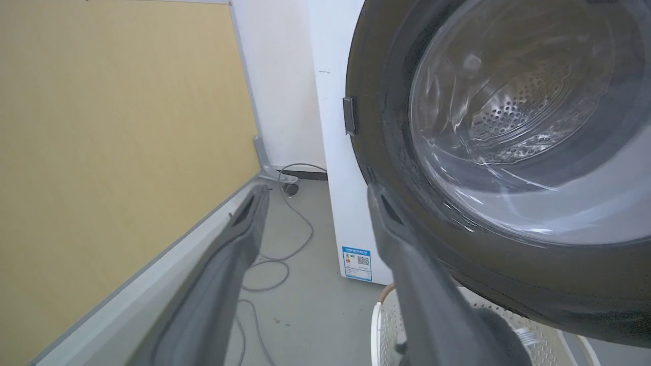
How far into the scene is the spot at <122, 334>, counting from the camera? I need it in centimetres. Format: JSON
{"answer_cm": 63.0}

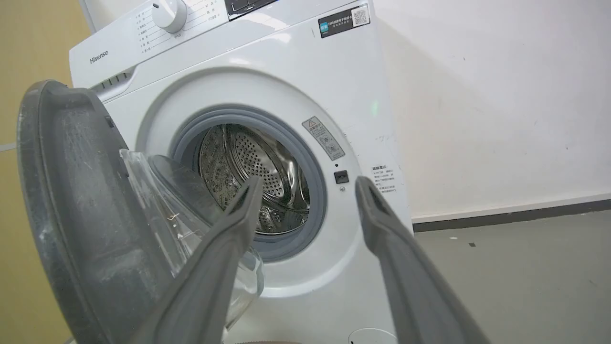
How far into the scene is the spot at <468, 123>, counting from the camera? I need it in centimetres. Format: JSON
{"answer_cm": 74.2}

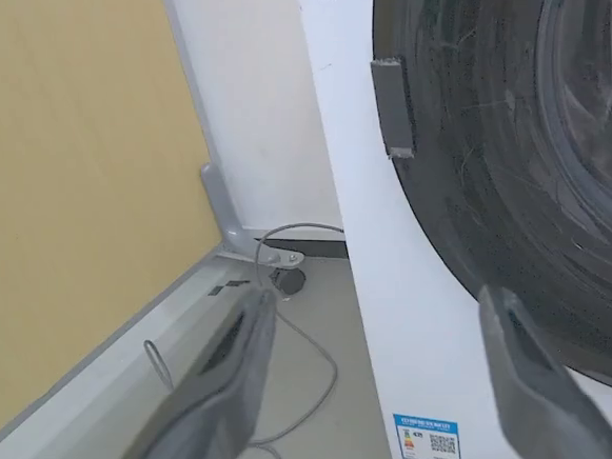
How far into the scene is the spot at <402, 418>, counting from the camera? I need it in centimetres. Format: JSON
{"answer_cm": 51.6}

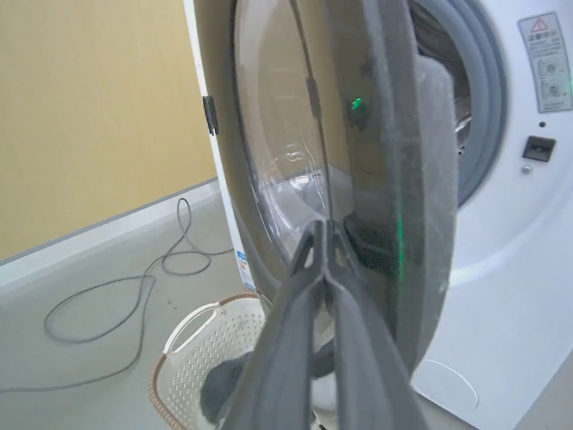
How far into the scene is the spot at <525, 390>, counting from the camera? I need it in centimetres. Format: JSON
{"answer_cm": 34.2}

